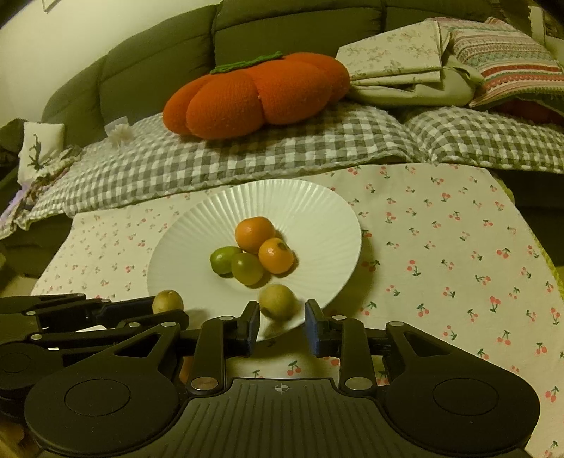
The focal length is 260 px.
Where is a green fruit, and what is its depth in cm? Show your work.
Pixel: (220, 260)
Edges: (216, 272), (230, 245)
Apparent size = √((230 − 216)² + (272 − 245)²) = 30 px
Actual size ≈ 3.1 cm
Depth = focal length × actual size / apparent size = 260 × 3.1 / 30 = 26.9 cm
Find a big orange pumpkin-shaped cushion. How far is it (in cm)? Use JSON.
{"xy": [288, 90], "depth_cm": 34.1}
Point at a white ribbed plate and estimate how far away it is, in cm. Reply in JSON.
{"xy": [318, 224], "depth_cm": 26.5}
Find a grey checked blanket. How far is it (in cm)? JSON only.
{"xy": [159, 164], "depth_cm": 42.1}
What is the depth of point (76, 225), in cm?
43.6
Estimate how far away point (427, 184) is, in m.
0.301
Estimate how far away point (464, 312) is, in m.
0.182
